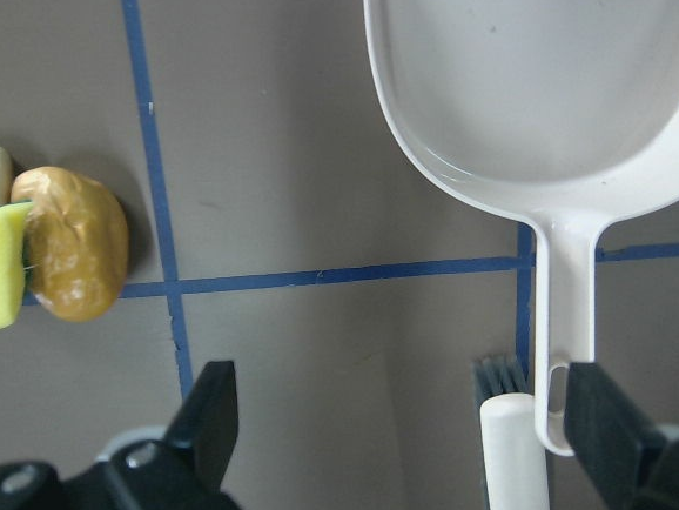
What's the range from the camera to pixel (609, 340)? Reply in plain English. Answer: Maybe 14.6 inches.
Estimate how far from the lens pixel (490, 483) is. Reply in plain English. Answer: Depth: 13.3 inches.
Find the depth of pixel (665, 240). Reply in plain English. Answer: It's roughly 14.2 inches from the lens.
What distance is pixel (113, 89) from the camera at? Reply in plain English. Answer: The depth is 13.4 inches.
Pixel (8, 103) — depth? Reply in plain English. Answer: The camera is 13.4 inches from pixel (8, 103).
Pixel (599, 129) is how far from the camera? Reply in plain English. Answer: 13.5 inches, roughly.
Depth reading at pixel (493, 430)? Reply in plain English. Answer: Close to 13.0 inches.
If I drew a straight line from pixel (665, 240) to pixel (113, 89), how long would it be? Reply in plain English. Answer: I'd say 14.6 inches.
